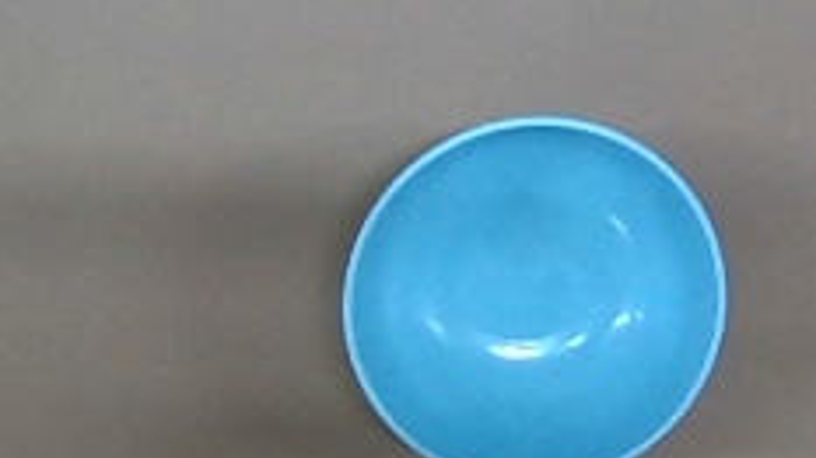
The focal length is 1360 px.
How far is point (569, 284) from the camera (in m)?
0.519
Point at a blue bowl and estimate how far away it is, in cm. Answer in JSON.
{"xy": [534, 305], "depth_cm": 52.2}
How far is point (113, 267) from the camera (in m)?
0.512
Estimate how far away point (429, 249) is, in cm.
50.8
